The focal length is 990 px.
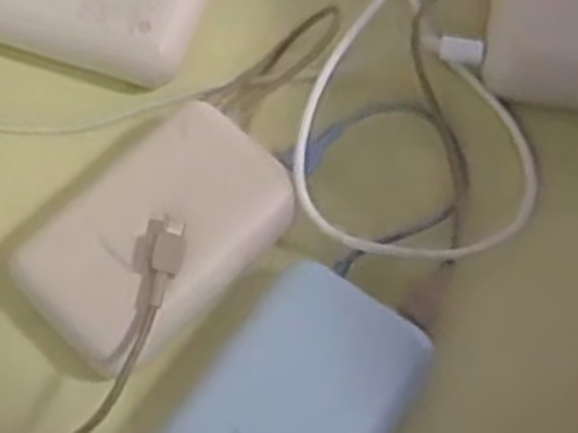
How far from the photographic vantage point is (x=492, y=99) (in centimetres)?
41.3

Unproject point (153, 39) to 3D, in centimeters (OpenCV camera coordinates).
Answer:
(-5.4, -7.0, 39.4)

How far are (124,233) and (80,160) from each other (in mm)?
55

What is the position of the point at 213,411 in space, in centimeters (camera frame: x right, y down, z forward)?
(-2.5, 6.6, 32.9)

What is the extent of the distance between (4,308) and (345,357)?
13.1cm

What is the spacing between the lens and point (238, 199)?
0.365 meters

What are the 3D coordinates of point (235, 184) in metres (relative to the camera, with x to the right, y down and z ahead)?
(-0.020, -0.012, 0.368)

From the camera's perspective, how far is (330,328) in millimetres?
349

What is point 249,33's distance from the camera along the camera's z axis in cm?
42.6

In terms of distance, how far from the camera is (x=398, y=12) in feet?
1.397

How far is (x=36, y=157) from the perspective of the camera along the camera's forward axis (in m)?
0.394

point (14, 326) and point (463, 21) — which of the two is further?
point (463, 21)

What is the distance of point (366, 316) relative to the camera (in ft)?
1.160

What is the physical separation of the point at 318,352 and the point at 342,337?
0.010m

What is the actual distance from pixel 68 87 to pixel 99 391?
0.132 metres

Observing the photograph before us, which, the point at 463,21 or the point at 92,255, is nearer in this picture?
the point at 92,255

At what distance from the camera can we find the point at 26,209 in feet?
1.259

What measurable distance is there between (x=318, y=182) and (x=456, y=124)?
0.196ft

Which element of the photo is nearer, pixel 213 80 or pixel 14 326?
pixel 14 326

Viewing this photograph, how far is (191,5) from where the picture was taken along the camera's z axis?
1.322 feet

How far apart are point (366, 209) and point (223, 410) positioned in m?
0.106
